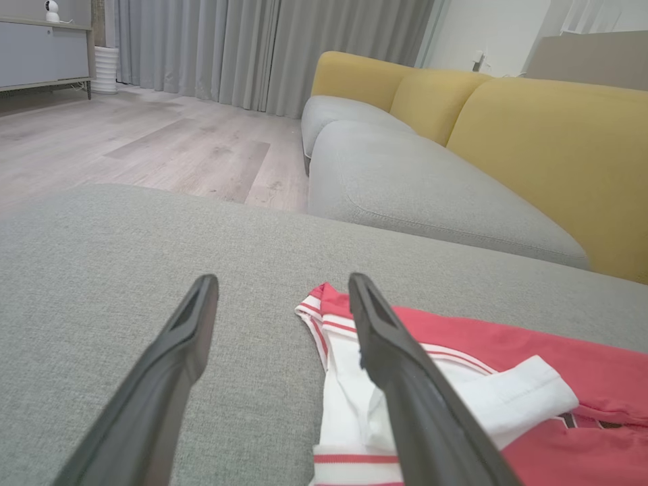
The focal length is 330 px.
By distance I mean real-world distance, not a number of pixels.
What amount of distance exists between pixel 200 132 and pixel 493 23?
1.931 meters

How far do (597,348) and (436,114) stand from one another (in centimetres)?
170.6

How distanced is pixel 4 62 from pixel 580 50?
8.951 ft

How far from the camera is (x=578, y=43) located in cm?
142.9

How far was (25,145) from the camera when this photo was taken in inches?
53.28

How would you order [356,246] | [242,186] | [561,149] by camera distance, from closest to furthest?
[356,246]
[561,149]
[242,186]

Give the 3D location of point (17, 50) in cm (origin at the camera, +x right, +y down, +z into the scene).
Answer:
(-168.9, -108.4, 160.2)

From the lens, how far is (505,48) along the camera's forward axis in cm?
193.0

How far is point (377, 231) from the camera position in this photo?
1.567 ft

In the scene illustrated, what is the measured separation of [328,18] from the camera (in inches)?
125.64

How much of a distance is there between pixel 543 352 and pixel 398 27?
12.165 feet

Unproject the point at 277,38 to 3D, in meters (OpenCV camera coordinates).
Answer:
(-0.453, -1.995, 3.235)

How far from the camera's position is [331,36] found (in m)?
3.258

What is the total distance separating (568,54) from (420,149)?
0.888 meters

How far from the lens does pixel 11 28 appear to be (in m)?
1.532

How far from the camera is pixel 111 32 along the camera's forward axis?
2959 mm

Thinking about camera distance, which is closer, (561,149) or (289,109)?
(561,149)

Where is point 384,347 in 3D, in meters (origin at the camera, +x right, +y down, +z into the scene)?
(0.014, 0.025, 0.081)

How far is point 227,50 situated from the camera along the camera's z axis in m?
3.249

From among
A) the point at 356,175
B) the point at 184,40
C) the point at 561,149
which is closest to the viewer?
the point at 356,175

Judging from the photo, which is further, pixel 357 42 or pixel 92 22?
pixel 357 42

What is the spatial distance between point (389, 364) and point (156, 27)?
4096mm
